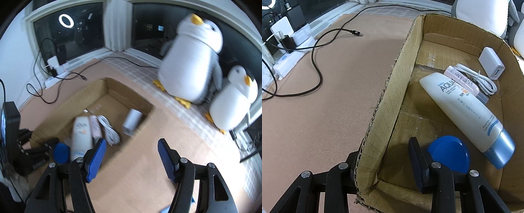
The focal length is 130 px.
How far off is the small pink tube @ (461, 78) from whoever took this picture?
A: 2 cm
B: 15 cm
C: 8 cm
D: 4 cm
B
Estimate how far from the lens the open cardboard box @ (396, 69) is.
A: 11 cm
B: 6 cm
A
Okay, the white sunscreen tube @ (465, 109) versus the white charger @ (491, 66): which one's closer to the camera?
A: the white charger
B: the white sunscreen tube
B
